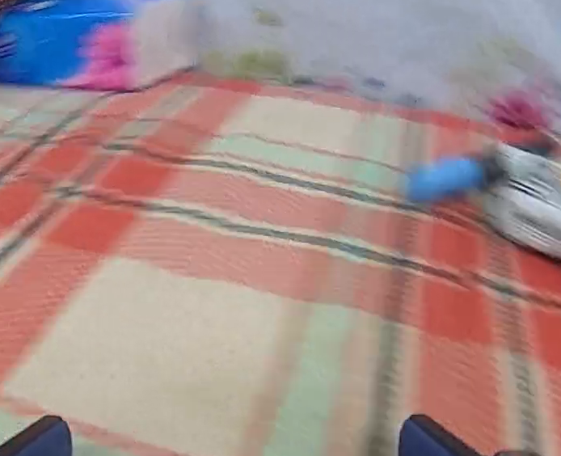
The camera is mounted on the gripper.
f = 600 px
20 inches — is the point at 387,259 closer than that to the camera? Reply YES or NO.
YES
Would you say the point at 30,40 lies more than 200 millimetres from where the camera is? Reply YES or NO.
YES
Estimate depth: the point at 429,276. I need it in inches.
9.2 inches
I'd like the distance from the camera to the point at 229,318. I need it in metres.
0.201 metres
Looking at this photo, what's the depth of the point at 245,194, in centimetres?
27.6 centimetres
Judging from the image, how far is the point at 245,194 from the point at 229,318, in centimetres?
8.7 centimetres
